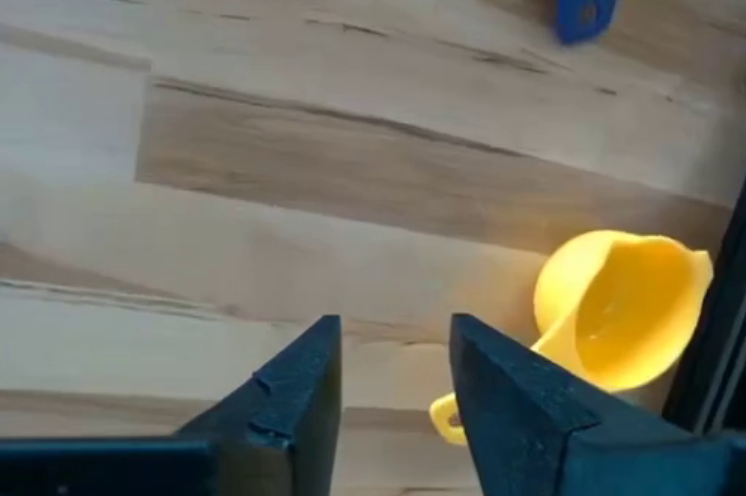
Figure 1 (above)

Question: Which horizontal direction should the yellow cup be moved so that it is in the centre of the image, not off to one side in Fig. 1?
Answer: Left.

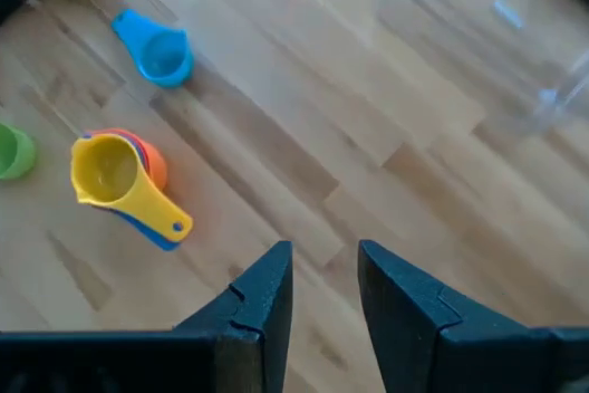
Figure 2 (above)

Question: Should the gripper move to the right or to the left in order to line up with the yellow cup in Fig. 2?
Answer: Left.

